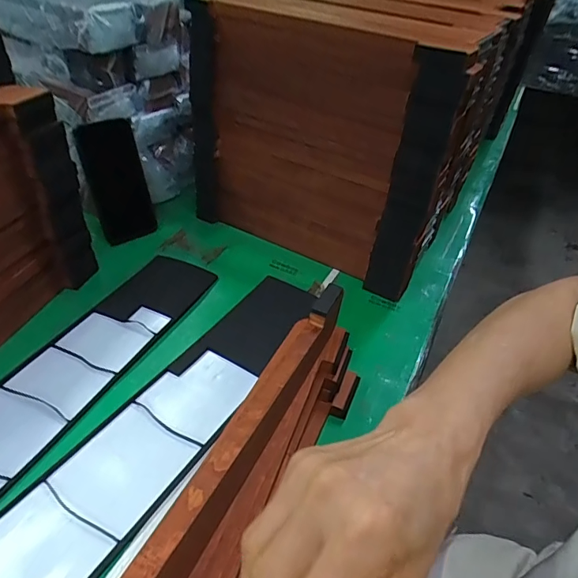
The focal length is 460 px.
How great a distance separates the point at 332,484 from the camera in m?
0.18

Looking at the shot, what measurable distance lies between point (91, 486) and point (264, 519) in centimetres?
25.0

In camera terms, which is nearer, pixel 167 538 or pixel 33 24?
pixel 167 538

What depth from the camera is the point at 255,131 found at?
0.61 meters

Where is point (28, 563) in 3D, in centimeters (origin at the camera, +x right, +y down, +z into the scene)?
(-19.4, 20.4, 34.2)

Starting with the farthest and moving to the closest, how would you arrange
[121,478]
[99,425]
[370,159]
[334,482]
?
1. [370,159]
2. [99,425]
3. [121,478]
4. [334,482]

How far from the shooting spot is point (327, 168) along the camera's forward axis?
22.93 inches

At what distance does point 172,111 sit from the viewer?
2.399 feet

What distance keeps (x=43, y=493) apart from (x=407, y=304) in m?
0.45

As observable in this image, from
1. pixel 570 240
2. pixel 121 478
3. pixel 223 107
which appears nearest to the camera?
pixel 121 478

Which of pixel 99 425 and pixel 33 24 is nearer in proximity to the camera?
pixel 99 425

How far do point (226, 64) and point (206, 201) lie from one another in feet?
0.70

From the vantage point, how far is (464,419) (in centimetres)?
22.8

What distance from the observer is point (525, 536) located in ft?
3.33

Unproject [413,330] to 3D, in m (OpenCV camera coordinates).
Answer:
(0.156, 0.052, 0.576)

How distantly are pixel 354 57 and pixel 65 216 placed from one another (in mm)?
376

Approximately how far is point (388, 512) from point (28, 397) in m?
0.40

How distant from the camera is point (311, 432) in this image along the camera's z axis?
435 mm

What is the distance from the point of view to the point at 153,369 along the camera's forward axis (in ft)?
1.62

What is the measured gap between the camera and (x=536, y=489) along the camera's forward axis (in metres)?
1.15

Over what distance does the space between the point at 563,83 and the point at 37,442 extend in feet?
6.09

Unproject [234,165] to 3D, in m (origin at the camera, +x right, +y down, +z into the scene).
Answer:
(-0.077, -0.176, 0.652)
